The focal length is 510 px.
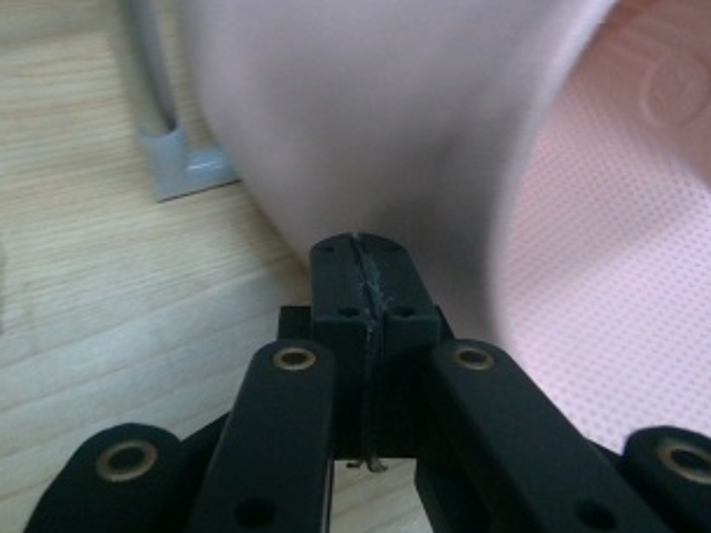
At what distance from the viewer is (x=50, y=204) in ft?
0.47

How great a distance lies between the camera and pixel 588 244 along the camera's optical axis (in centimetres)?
16.0

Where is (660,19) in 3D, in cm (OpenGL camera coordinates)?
(9.2, 7.5, -16.2)

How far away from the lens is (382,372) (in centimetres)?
8.2

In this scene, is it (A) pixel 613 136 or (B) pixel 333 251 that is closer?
(B) pixel 333 251

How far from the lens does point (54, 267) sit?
0.13m

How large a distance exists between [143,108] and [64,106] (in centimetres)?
6.4

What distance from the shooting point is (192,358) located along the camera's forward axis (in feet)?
0.42

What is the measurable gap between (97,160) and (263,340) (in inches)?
3.12

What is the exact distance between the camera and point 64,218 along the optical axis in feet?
0.46

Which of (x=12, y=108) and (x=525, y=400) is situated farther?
(x=12, y=108)

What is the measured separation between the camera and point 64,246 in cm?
13.7

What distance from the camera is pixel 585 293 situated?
0.502 ft

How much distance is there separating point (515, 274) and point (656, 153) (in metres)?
0.07

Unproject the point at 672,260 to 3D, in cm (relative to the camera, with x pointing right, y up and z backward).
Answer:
(9.5, 0.2, -16.2)

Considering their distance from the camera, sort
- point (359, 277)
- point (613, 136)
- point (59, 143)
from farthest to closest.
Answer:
point (613, 136) → point (59, 143) → point (359, 277)

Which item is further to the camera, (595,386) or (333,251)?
(595,386)

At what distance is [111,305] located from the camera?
0.431ft

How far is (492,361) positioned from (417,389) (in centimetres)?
1.3

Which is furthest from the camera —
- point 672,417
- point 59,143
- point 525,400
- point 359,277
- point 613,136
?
point 613,136

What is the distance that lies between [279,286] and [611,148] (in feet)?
0.40

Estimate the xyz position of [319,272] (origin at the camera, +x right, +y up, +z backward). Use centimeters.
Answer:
(-0.7, -0.1, -9.2)

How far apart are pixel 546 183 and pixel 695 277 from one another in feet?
0.17
